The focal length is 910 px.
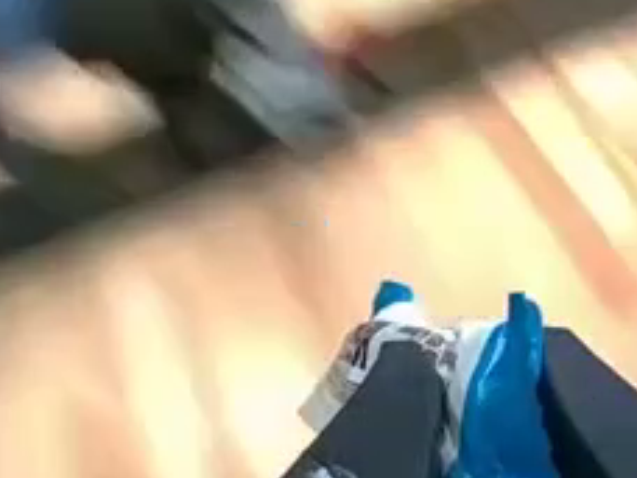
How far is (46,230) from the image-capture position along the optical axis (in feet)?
1.851

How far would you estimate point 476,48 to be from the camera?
23.30 inches

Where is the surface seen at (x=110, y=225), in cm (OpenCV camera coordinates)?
(-12.5, -0.9, 57.1)

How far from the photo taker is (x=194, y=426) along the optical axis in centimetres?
47.5

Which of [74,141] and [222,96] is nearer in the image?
[222,96]

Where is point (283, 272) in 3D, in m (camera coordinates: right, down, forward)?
(-0.018, 0.019, 0.524)

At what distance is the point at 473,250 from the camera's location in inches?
19.72

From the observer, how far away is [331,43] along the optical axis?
62.1 centimetres

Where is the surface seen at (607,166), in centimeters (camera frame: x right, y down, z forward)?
(16.8, -4.2, 51.5)

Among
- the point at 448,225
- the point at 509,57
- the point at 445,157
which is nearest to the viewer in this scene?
the point at 448,225

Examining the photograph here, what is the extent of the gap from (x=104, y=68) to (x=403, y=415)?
462 millimetres

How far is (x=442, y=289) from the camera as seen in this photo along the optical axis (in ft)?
1.605

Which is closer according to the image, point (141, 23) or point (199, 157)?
point (141, 23)

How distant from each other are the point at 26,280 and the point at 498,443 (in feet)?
1.712

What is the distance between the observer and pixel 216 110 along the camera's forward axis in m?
0.561

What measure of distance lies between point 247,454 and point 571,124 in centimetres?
27.2

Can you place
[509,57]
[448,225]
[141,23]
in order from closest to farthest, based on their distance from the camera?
[141,23] < [448,225] < [509,57]

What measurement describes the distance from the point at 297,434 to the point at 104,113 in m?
0.296

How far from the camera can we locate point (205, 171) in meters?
0.578

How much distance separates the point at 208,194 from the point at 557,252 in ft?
0.724

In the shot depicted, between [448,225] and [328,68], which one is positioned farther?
[328,68]

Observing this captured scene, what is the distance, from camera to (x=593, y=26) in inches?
23.20
